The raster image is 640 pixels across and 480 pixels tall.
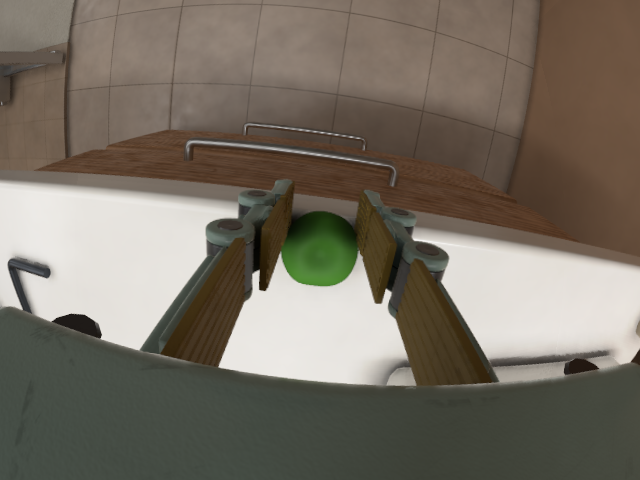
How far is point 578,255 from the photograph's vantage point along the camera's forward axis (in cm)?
24.3

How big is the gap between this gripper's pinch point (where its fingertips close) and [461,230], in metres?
0.12

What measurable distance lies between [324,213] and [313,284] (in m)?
0.05

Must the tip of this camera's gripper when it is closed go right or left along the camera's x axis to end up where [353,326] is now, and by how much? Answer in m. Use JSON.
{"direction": "right", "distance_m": 0.026}

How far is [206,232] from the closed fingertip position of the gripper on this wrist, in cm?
9.4

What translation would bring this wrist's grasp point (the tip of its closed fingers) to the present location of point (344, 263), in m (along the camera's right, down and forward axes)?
(0.013, 0.030, 0.006)

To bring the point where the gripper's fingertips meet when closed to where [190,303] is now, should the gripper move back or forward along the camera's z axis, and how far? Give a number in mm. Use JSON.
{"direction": "back", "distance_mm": 122}

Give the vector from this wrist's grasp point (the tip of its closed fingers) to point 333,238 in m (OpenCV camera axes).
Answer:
(0.005, 0.013, -0.003)

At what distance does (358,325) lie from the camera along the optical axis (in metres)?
0.27

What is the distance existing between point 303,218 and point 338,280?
0.05m

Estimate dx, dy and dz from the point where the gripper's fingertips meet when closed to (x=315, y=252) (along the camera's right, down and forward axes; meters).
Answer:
(-0.006, 0.022, 0.005)

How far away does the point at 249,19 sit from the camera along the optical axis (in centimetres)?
85.7

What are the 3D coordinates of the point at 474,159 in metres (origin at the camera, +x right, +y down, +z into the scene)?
(0.581, -0.303, 1.049)

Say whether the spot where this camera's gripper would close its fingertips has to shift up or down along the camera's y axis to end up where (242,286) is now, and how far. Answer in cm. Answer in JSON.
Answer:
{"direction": "down", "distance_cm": 3.3}

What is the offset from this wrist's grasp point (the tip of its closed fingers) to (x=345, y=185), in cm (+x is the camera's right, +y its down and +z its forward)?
(3.7, -7.2, 28.7)

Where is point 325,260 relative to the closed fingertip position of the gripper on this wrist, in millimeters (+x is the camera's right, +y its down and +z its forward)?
(0, 28, 7)

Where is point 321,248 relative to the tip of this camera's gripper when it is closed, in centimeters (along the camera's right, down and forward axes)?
(-0.2, 2.0, 0.4)

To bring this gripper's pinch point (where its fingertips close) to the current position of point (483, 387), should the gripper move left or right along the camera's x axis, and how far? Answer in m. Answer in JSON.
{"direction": "right", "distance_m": 0.017}

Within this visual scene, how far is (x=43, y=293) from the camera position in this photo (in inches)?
10.62

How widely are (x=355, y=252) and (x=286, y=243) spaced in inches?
1.84
